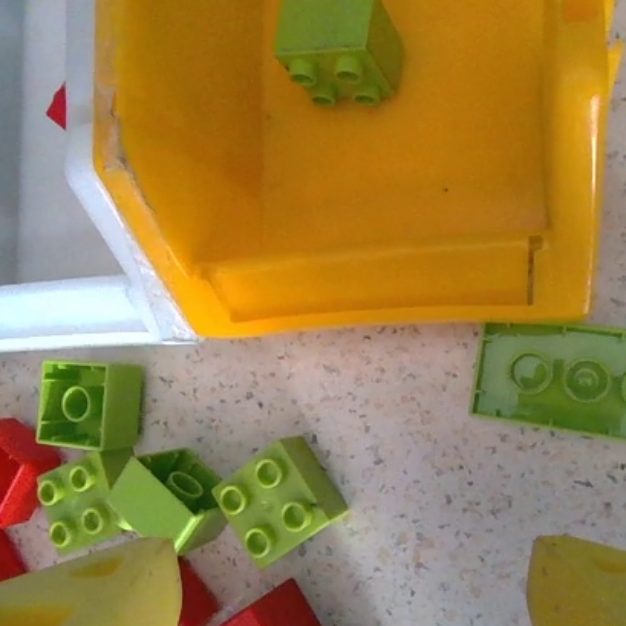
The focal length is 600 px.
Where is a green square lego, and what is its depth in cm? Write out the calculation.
Location: (282, 498)
Opposite edges: (233, 528), (325, 470)
Span in pixels = sqrt((325 - 233)^2 + (528 - 470)^2) = 109 px
Physical span: about 3.6 cm
Distance = focal length * physical span / span in pixels = 600 * 3.6 / 109 = 19.8 cm
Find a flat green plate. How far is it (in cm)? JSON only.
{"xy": [596, 383], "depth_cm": 17.1}
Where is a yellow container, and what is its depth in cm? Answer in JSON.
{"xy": [357, 173], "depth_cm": 20.9}
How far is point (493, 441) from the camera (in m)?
0.192
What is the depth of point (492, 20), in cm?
19.7
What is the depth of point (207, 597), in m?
0.218
